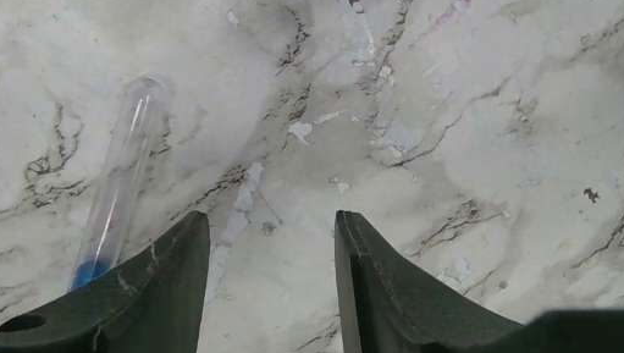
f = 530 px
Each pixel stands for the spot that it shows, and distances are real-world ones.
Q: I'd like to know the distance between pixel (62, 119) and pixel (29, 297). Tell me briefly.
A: 6.6 centimetres or so.
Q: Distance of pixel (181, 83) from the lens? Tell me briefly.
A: About 16.5 centimetres.
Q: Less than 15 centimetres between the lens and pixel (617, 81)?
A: No
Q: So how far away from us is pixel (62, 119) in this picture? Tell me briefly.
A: It's about 16.1 centimetres away.
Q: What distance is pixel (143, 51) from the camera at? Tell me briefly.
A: Close to 15.9 centimetres.
